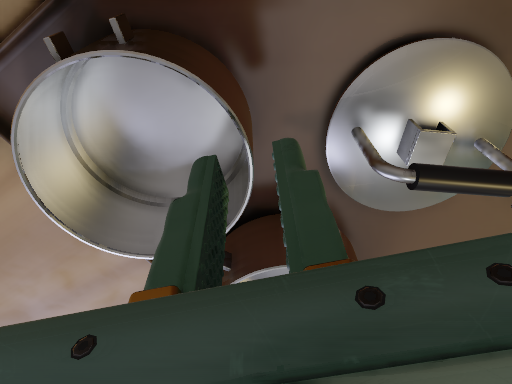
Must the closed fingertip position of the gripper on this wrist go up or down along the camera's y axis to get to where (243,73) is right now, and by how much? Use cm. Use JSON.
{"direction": "up", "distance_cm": 5.5}

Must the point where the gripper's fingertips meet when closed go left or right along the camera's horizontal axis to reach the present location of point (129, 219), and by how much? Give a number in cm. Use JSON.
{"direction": "left", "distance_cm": 7.5}

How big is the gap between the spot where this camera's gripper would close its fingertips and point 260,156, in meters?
0.08

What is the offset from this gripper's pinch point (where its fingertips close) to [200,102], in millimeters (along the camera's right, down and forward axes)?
(-29, -41, 53)

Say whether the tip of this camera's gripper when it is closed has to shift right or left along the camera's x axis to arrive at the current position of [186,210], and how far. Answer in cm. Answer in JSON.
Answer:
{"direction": "left", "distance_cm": 2.0}

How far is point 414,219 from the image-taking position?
258 millimetres

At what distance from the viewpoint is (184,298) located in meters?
0.07

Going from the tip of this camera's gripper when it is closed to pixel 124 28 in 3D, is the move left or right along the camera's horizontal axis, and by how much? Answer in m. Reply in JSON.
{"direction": "left", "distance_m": 0.052}

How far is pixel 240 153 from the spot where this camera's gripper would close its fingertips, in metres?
0.07

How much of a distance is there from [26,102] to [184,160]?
9.4 centimetres

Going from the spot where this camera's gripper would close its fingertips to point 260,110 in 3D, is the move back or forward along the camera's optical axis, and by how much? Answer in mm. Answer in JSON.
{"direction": "forward", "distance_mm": 58}

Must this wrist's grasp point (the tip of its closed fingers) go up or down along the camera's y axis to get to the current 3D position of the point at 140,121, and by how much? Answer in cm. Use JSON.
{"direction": "up", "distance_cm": 3.1}

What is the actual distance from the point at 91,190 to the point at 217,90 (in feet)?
0.37

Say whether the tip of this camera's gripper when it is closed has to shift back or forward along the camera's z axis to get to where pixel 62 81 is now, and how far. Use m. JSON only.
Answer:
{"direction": "forward", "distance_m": 0.036}

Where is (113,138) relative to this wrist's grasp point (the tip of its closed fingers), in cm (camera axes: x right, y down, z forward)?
(-8.3, -2.2, 6.4)

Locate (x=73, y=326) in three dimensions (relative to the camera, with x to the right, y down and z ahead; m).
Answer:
(-0.035, 0.026, 0.068)

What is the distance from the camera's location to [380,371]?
4.9cm

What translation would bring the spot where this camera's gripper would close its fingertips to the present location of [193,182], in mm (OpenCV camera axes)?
(-20, 7, -21)

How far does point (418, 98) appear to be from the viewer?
0.20m

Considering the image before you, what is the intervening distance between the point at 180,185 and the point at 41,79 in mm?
108
